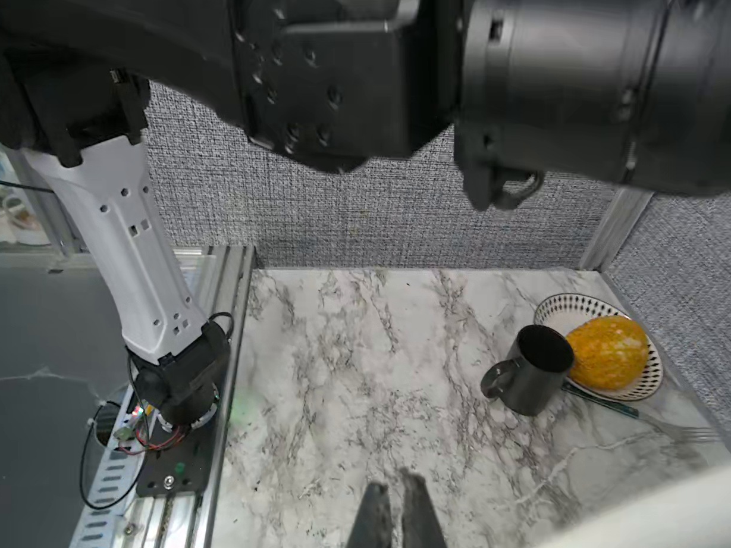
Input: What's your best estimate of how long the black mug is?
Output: 12.4 cm
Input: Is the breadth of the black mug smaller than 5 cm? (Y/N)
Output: N
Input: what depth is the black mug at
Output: 54.1 cm
